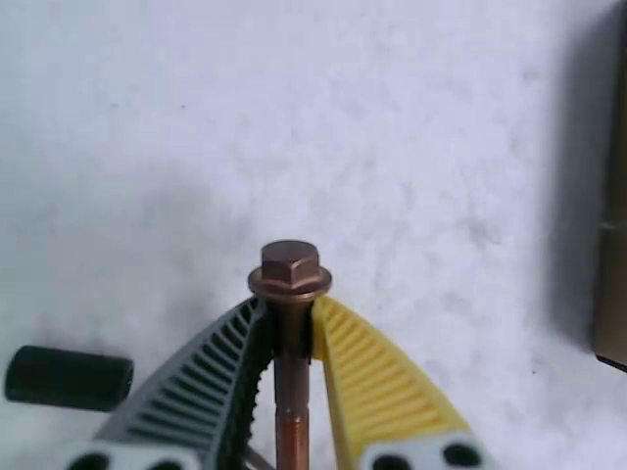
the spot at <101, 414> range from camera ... 14.9 cm
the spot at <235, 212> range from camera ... 14.8 cm
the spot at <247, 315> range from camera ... 11.4 cm
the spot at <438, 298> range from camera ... 16.3 cm
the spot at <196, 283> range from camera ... 14.9 cm
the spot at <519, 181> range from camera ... 16.1 cm
